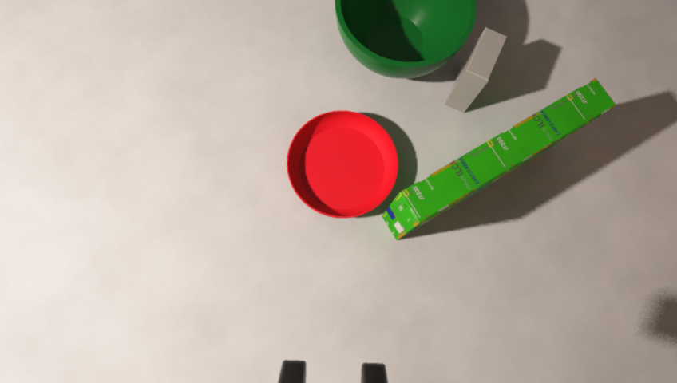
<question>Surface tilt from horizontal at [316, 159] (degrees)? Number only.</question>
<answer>0</answer>
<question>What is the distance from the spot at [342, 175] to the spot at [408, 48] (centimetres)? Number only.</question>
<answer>14.0</answer>
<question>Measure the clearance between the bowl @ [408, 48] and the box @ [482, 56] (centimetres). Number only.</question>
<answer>0.9</answer>
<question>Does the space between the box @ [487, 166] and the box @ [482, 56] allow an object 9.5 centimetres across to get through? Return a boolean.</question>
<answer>false</answer>
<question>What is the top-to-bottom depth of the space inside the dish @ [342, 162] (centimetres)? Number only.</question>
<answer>1.6</answer>
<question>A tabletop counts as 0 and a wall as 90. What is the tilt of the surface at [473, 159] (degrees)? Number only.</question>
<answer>0</answer>
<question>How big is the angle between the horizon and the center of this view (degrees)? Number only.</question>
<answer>77</answer>
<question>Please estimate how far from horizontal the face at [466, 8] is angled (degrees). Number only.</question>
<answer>85</answer>
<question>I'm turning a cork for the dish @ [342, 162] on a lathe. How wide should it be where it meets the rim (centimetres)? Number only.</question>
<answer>9.2</answer>
